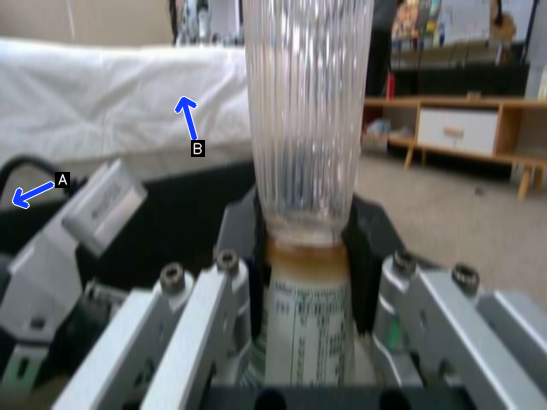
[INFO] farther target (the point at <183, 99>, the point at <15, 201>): the point at <183, 99>
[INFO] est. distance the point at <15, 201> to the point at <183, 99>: 1 foot
